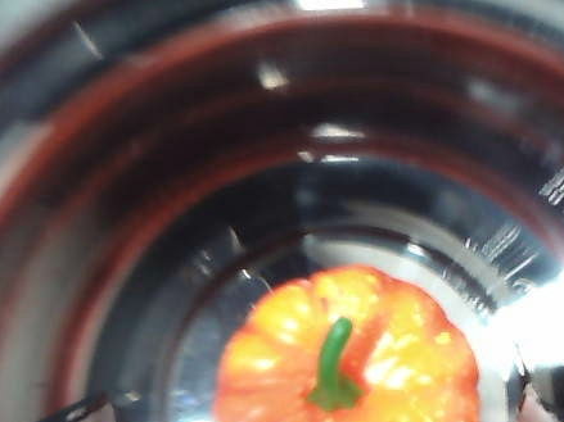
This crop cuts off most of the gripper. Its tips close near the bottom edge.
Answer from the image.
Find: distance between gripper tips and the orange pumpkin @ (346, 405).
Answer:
0.012 meters.
